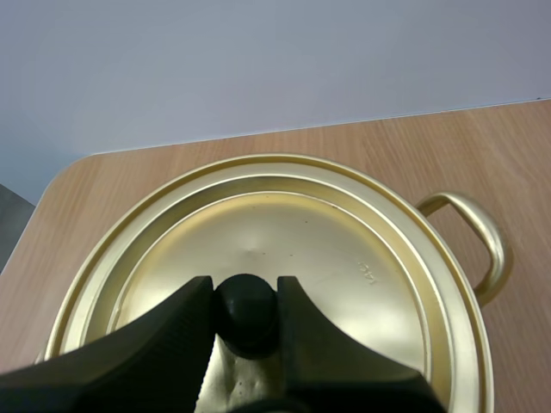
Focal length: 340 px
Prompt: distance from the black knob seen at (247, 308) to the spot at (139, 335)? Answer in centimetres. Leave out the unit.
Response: 3.8

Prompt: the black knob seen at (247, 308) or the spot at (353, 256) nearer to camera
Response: black knob seen at (247, 308)

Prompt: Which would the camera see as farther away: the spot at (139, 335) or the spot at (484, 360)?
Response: spot at (484, 360)

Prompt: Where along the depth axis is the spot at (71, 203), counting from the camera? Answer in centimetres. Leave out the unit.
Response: 33.0

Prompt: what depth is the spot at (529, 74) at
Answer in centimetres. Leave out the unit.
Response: 26.7

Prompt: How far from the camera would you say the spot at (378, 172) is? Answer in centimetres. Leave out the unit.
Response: 27.7

